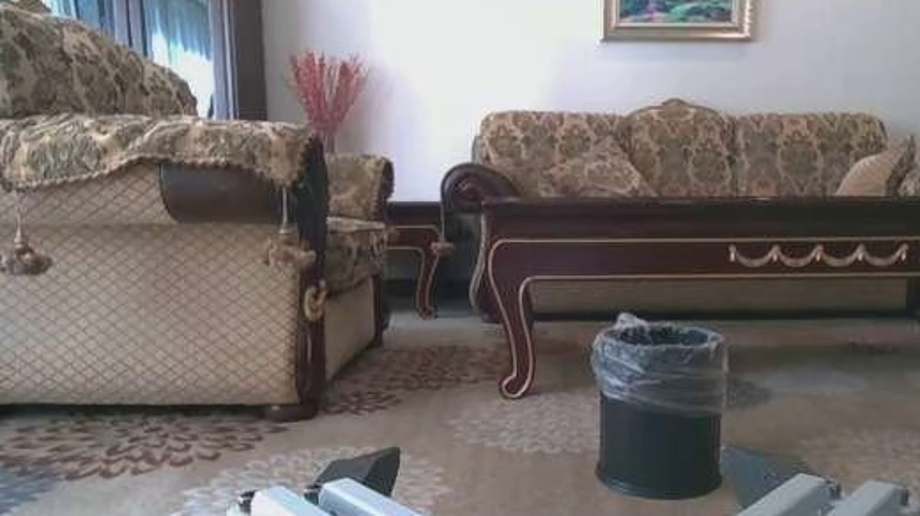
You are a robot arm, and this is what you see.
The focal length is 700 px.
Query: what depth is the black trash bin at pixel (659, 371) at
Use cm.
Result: 113.7 cm.
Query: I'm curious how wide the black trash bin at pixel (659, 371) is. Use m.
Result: 0.203 m.
